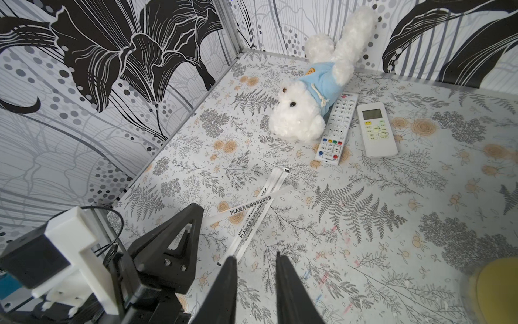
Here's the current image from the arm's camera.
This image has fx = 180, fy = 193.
Shifting the gripper to the camera's left: is that moving closer to the white plush toy?
no
Holding the gripper still, which way must the white plush toy be shifted, right or left as the camera sees it, to end up at the gripper?
left
